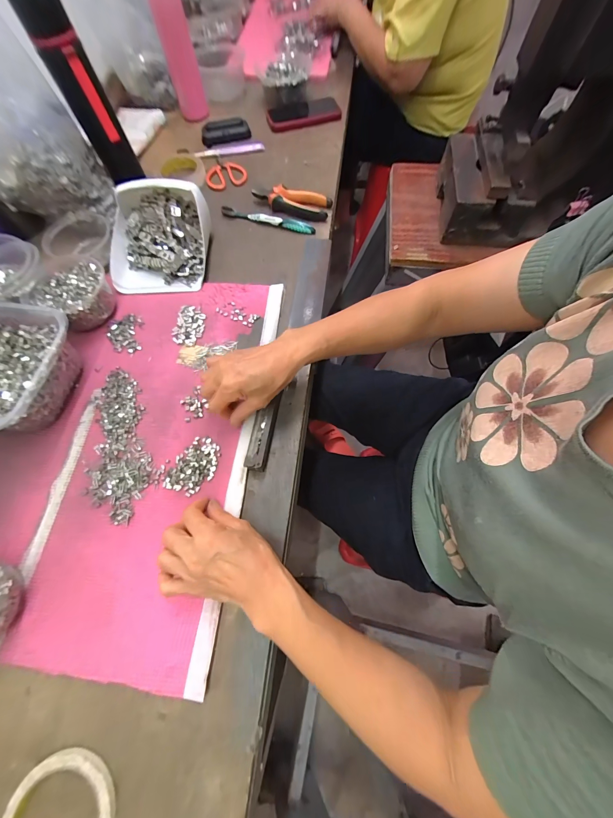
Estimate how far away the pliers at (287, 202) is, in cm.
55.8
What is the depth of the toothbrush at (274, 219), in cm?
55.2
